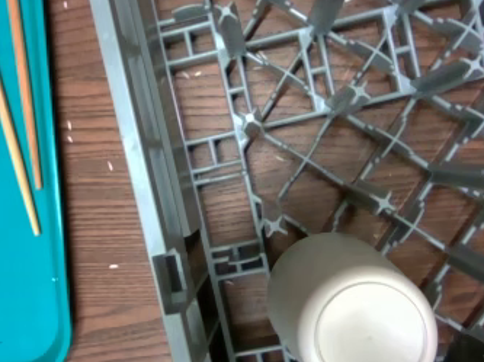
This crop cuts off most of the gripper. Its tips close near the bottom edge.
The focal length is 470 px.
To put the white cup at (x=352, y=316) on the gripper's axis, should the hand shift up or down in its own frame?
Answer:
Down.
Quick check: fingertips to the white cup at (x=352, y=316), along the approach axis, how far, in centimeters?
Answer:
7.4 cm.
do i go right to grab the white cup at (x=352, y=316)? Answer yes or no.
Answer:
Yes.
